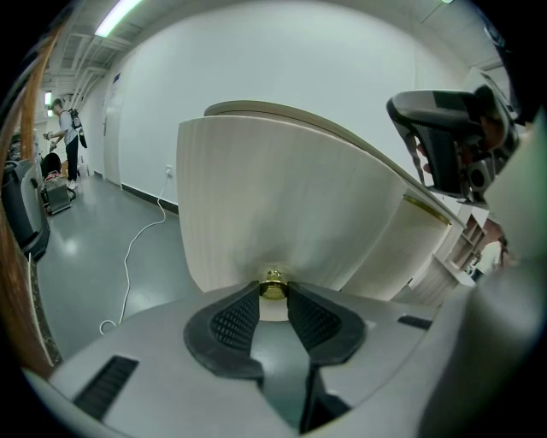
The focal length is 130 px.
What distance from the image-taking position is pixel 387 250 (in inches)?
19.73

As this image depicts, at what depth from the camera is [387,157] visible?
201mm

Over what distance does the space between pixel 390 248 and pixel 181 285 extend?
3.685ft

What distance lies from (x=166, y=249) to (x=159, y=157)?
0.886 m

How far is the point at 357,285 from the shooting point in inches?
25.12

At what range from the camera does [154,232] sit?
843 mm

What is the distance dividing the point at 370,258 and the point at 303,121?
2.487 feet

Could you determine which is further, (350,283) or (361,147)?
(350,283)

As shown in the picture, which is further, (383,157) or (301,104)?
(301,104)

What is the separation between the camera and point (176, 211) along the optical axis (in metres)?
1.110

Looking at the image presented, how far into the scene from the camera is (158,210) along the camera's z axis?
108.7 cm

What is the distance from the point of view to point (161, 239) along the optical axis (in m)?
0.810

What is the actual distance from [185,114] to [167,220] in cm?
93.6

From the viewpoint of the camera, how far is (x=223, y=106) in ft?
0.589

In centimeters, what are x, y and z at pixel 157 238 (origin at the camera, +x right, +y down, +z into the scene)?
(-91.4, 16.1, 80.8)

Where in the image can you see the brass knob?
[274,281]

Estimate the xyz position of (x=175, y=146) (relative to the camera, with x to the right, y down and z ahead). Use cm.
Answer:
(-84.1, -61.0, 86.6)

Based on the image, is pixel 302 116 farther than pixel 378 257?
No
